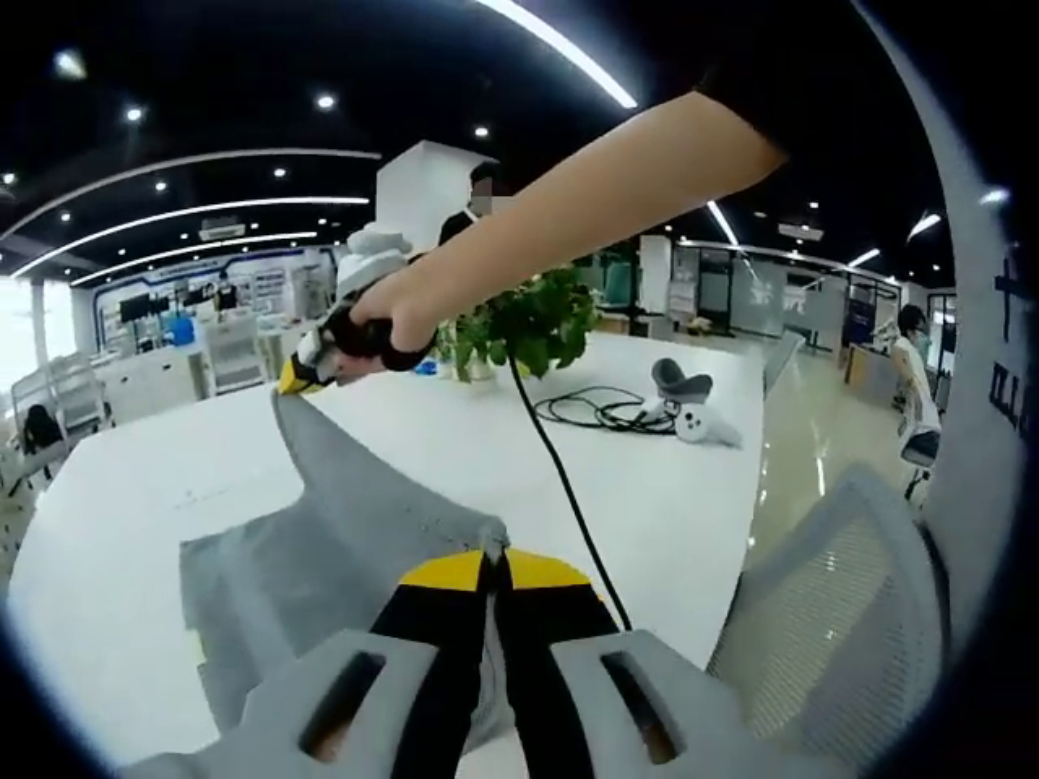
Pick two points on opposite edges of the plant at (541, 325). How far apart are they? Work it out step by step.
Physical span: about 35.5 cm
Opposite edges: (457, 368), (593, 300)
Span in pixels = sqrt((593 - 457)^2 + (368 - 300)^2) = 152 px
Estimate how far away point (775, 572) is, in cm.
22.4
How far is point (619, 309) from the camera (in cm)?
192.5
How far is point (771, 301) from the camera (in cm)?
455.9
